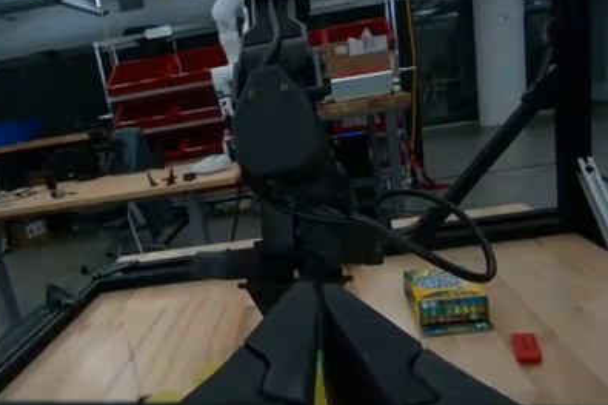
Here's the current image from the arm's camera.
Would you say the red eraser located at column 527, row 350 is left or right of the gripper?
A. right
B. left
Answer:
A
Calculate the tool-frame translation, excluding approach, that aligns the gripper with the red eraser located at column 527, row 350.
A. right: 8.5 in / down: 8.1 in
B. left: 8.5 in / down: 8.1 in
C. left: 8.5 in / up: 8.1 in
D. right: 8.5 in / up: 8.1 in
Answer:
A
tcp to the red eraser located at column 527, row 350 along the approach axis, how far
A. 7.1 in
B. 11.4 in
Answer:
B
